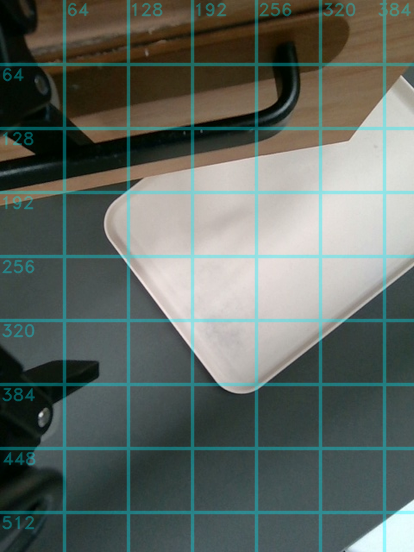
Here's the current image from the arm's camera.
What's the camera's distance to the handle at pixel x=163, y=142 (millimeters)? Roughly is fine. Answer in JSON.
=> {"answer_mm": 120}
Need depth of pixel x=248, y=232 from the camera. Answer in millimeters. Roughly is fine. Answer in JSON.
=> {"answer_mm": 382}
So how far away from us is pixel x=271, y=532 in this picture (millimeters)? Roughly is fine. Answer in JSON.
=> {"answer_mm": 352}
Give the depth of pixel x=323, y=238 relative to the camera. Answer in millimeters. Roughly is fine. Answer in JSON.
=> {"answer_mm": 376}
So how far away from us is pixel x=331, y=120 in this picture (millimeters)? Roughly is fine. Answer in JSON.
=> {"answer_mm": 201}
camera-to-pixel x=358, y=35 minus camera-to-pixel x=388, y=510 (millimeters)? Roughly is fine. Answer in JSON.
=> {"answer_mm": -211}
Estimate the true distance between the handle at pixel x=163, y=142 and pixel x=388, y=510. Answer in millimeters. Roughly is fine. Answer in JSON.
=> {"answer_mm": 422}
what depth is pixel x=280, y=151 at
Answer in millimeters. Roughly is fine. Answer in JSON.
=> {"answer_mm": 235}
